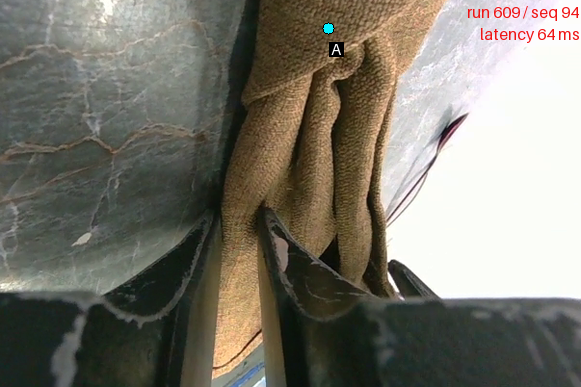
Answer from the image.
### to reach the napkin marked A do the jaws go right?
yep

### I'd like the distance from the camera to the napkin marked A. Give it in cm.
9.4 cm

